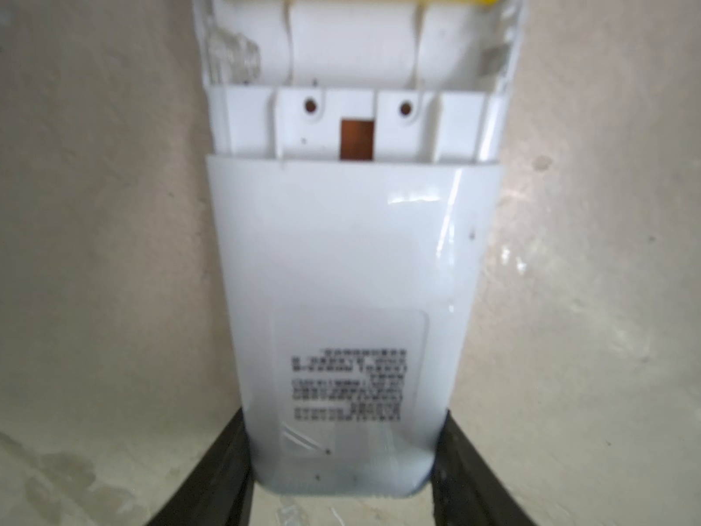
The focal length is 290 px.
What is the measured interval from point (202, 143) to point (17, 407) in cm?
10.5

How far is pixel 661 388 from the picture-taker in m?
0.094

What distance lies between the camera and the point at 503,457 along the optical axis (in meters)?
0.106

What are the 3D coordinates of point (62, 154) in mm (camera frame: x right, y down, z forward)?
(-62, -22, 60)

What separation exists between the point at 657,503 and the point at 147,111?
20.4cm

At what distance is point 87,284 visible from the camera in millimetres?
73

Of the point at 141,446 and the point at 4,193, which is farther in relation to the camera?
the point at 141,446

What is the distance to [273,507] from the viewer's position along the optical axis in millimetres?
116

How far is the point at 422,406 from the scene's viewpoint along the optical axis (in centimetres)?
7.1

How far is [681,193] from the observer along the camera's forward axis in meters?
0.069

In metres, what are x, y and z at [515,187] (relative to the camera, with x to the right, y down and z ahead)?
(0.037, -0.016, 0.067)

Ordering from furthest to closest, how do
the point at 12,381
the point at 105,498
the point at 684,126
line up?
1. the point at 105,498
2. the point at 12,381
3. the point at 684,126

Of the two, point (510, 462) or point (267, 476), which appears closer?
point (267, 476)

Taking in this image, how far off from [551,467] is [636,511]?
4.7 centimetres

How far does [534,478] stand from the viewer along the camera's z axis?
0.111 metres

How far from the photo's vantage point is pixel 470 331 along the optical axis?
8.3cm

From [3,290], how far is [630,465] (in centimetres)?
20.1
